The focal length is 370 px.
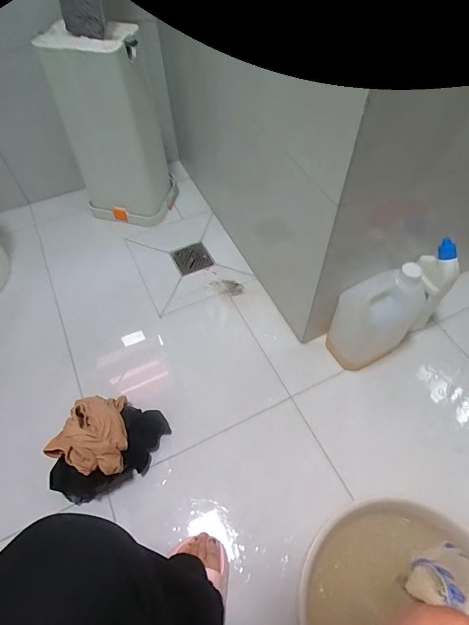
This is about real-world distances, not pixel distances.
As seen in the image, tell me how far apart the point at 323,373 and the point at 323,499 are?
0.821ft

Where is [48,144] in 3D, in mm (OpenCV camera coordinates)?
(-604, -546, 1198)

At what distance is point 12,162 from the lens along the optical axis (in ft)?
3.52

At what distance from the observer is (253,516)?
26.41 inches

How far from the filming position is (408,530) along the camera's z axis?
0.58 metres

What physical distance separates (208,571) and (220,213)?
880 millimetres

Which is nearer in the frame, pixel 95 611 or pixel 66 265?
pixel 95 611

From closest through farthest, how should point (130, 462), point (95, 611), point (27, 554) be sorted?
point (27, 554) → point (95, 611) → point (130, 462)

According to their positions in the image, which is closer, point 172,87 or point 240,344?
point 240,344

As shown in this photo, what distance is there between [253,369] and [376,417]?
0.900 ft

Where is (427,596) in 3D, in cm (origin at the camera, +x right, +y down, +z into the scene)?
(17.7, 26.1, 34.0)

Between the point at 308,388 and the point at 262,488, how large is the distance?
0.22 metres

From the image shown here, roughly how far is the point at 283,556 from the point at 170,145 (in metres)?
1.11

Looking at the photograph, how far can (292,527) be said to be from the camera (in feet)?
2.15

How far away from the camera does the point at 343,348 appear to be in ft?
2.56

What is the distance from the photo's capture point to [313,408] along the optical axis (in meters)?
0.77

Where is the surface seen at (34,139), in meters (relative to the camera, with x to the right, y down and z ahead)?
(-0.620, -0.537, 1.147)

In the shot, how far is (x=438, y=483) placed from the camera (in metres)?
0.69

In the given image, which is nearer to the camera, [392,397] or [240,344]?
[392,397]

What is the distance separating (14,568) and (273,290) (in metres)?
0.75

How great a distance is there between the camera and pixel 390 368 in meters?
0.81

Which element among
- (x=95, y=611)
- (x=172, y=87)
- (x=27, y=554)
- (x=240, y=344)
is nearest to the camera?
(x=27, y=554)

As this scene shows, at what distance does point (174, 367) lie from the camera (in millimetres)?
819
